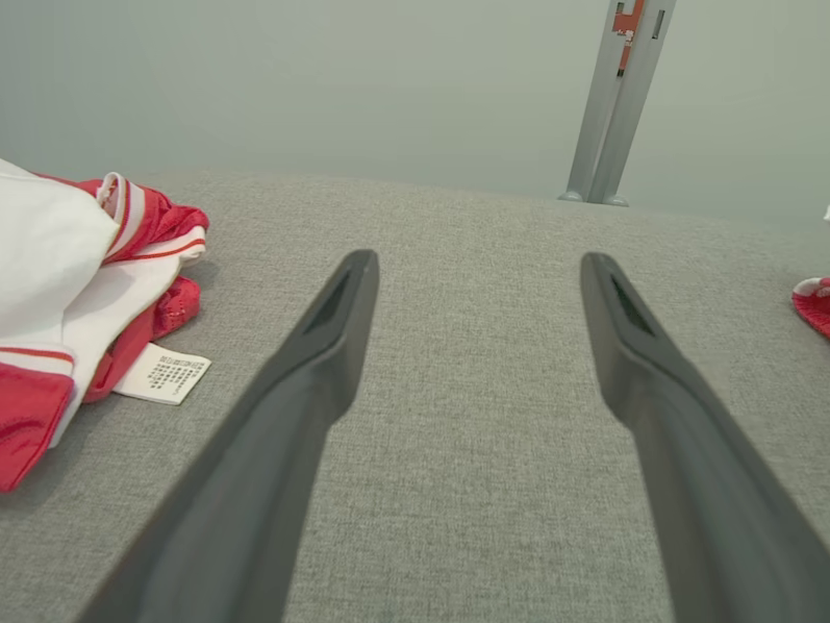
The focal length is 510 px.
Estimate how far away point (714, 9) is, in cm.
62.6
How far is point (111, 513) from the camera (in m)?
0.18
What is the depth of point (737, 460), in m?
0.06
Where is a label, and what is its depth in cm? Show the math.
Pixel: (165, 373)
Endpoints: (155, 401), (169, 350)
Span in pixels = √((169 − 155)² + (401 − 350)²) = 53 px
True span ≈ 2.4 cm
Depth = focal length × true span / span in pixels = 510 × 2.4 / 53 = 23.1 cm
